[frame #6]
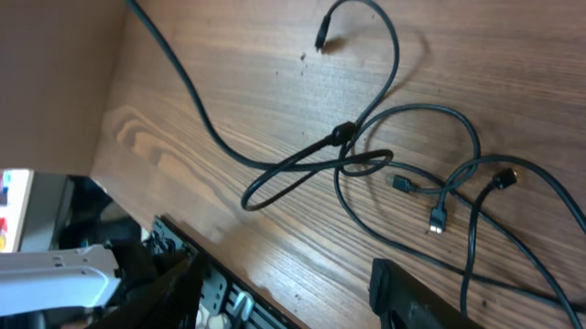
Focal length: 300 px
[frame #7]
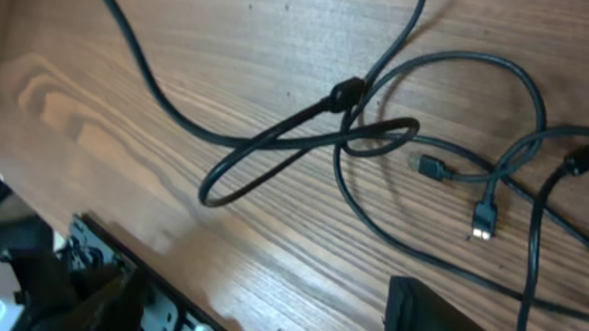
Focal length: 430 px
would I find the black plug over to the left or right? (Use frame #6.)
right
